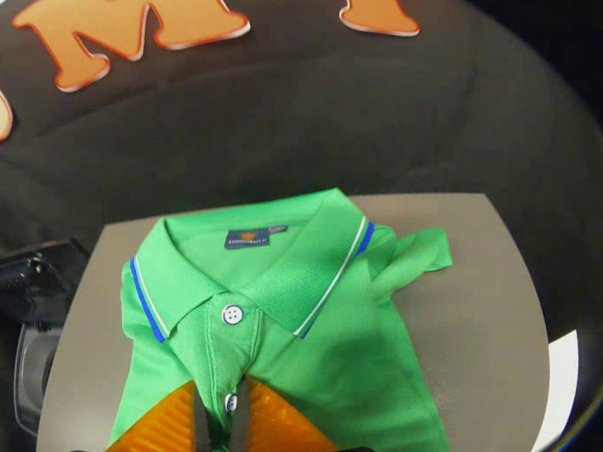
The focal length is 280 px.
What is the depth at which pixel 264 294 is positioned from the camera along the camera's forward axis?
0.473ft

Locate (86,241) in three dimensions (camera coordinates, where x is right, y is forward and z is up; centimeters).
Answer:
(-66.4, 69.8, -3.3)

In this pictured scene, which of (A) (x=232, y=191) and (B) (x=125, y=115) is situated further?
(A) (x=232, y=191)

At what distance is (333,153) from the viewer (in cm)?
58.8

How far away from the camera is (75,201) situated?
22.44 inches

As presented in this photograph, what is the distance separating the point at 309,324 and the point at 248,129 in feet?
1.575

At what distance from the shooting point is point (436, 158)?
606 mm

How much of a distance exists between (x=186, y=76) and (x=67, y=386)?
545 mm

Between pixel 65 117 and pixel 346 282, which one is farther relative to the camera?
pixel 65 117

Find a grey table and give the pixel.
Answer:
[467, 314]

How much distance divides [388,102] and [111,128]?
0.558 m

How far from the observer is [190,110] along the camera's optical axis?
1.532 ft

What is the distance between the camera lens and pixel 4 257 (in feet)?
0.798

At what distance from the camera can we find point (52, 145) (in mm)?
430

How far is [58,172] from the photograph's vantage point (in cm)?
48.7

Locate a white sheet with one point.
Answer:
(560, 384)

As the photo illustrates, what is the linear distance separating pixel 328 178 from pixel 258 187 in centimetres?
16.1

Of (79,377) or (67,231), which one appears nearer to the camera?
(79,377)

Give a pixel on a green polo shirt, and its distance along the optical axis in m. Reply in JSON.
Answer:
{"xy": [266, 358], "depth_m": 0.129}

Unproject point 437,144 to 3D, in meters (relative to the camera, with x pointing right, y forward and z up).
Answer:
(0.333, 0.578, 0.225)
